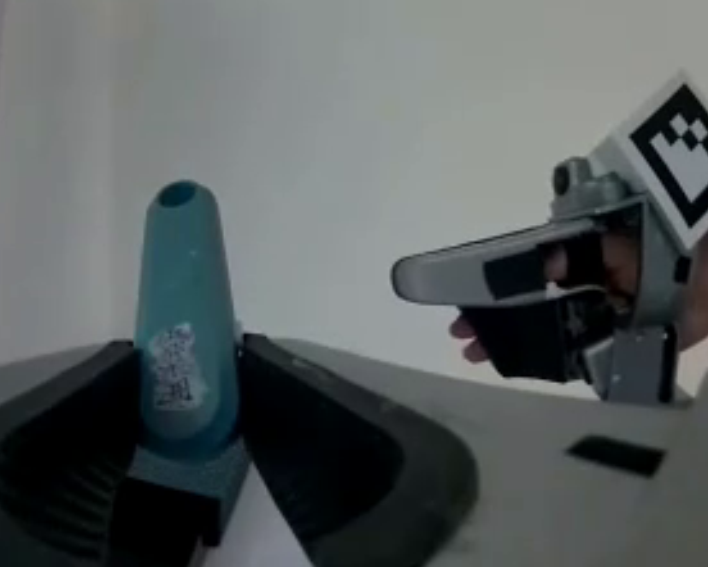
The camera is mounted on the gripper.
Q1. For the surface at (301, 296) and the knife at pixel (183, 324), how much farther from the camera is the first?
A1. About 46.1 cm

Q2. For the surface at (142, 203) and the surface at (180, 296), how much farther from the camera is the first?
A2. About 41.6 cm

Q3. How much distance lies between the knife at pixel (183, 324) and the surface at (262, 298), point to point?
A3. About 46.5 cm

